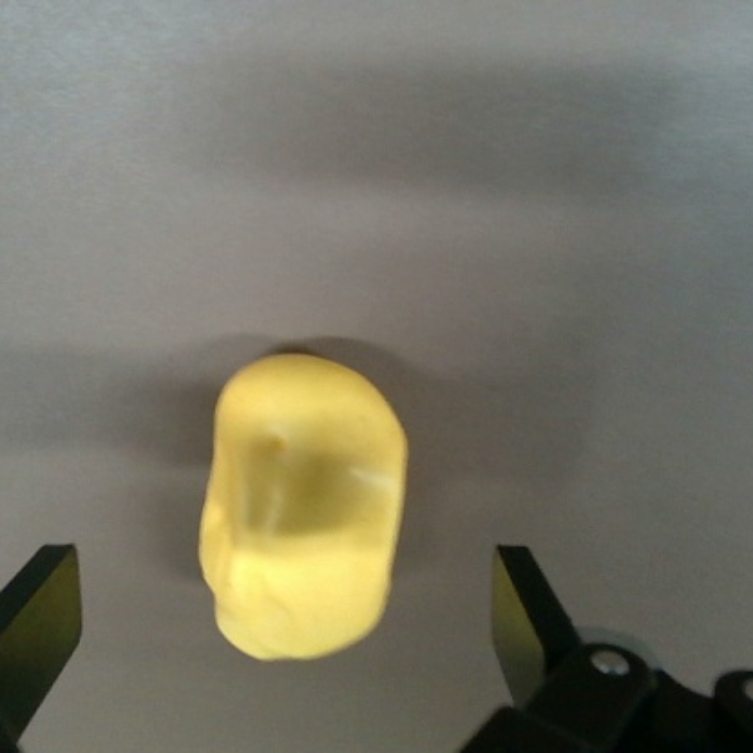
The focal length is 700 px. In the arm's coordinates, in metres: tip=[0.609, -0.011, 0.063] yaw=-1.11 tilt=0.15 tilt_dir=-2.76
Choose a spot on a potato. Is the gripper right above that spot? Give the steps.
Potato: pixel (305, 502)
Where the gripper would land: (289, 576)
Error right in the picture ≈ 0.005 m
Error up in the picture ≈ 0.019 m
Picture right, in the arm's axes = (cos(yaw), sin(yaw)) = (cos(-1.11), sin(-1.11)) = (0.445, -0.896)
Picture up, in the arm's axes = (-sin(yaw), cos(yaw)) = (0.896, 0.445)
Move = error right · picture right + error up · picture up = 0.005 · (0.445, -0.896) + 0.019 · (0.896, 0.445) = (0.019, 0.004) m
Goal = tip + move = (0.609, -0.011) + (0.019, 0.004) = (0.628, -0.007) m
Distance to move = √(0.019² + 0.004²) = 0.019 m
Lined up (within 0.02 m)? 0.019 < 0.02, so yes
